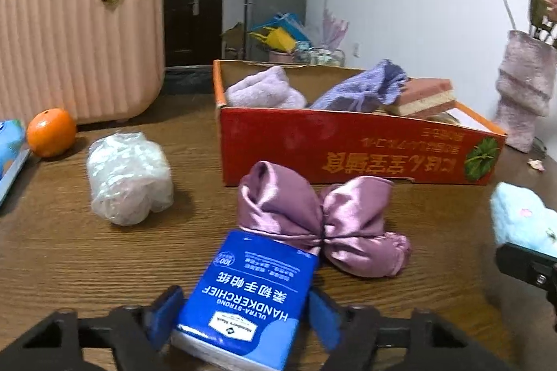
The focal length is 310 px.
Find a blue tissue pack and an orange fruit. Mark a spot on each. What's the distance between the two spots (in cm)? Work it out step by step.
Blue tissue pack: pixel (239, 318), depth ≈ 13.0 cm
Orange fruit: pixel (51, 131), depth ≈ 28.3 cm
Gap across the image ≈ 25.9 cm
Depth gap = 28.3 - 13.0 = 15.3 cm
Distance = sqrt(gap across the image^2 + depth gap^2) = sqrt(25.9^2 + 15.3^2) = 30.1 cm
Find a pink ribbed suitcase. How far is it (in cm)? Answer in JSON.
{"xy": [72, 37], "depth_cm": 27.8}
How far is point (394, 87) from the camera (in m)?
0.260
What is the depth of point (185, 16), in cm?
367.6
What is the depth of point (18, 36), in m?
0.253
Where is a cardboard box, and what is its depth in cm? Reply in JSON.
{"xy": [327, 145], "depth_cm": 24.0}
